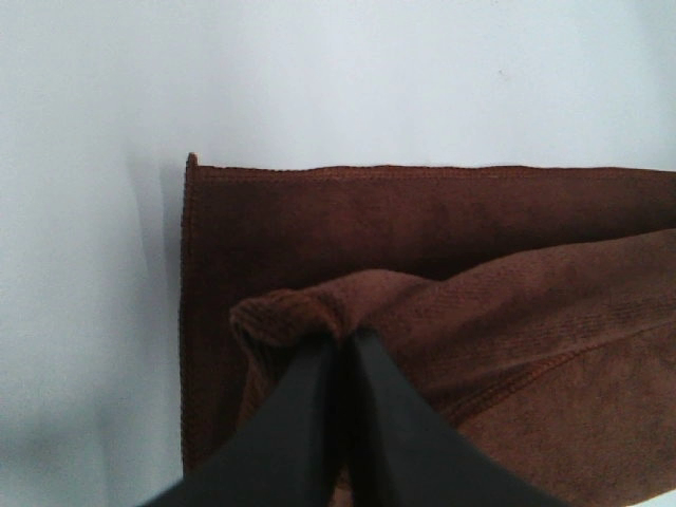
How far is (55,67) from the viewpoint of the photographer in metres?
0.175

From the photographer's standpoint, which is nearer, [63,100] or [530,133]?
[63,100]

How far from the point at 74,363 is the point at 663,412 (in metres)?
0.248

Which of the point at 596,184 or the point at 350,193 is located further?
the point at 596,184

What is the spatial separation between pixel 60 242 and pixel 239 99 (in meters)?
0.079

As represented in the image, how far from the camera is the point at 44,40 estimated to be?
17.5 cm

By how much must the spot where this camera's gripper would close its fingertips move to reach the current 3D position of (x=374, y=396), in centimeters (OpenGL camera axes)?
(0.6, 0.4, 3.4)

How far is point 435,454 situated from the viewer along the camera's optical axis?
2.77 inches

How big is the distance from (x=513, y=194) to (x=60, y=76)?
18.5 cm

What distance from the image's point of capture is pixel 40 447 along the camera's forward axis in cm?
15.4

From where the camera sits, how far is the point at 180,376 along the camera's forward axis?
0.173 meters

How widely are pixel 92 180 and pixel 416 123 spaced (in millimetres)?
129

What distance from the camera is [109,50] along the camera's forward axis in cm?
18.2

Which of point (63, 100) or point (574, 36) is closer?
point (63, 100)

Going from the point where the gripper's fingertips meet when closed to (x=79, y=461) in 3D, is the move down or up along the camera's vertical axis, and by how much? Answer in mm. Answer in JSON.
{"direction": "down", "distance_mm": 37}

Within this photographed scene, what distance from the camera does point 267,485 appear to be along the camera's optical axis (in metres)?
0.063

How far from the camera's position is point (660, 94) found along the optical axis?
0.280 m

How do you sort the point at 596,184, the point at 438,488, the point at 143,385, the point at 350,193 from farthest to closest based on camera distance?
1. the point at 596,184
2. the point at 350,193
3. the point at 143,385
4. the point at 438,488

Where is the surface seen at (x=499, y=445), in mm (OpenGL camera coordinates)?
(64, -85, -207)

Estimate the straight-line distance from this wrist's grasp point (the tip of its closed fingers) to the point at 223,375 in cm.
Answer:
7.0

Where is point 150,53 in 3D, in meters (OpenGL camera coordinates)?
(-0.066, 0.063, -0.187)

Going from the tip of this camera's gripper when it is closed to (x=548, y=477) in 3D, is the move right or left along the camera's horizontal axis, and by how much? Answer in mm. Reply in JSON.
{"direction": "right", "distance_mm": 87}

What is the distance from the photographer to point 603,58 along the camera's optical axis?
269 mm

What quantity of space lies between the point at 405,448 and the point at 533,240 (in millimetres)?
183

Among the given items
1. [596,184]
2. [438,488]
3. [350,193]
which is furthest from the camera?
[596,184]

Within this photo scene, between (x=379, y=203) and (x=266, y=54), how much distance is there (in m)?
0.073

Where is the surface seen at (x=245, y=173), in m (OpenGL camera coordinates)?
(-0.034, 0.021, -0.193)
